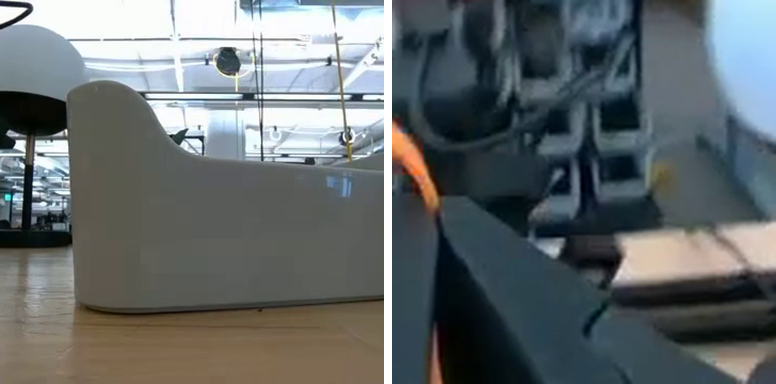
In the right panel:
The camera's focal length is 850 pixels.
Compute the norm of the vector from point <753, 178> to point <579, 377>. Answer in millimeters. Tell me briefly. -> Point <753, 178> and point <579, 377> sit about 2854 millimeters from each other.
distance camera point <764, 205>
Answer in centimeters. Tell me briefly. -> Point <764, 205> sits 273.5 centimeters from the camera.
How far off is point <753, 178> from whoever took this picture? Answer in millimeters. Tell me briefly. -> The distance between the lens and point <753, 178> is 2876 millimeters.
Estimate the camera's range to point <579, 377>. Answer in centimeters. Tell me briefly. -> Relative to the camera, point <579, 377> sits at a depth of 6.7 centimeters.
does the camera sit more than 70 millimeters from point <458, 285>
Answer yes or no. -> Yes
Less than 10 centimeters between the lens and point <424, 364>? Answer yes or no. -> Yes
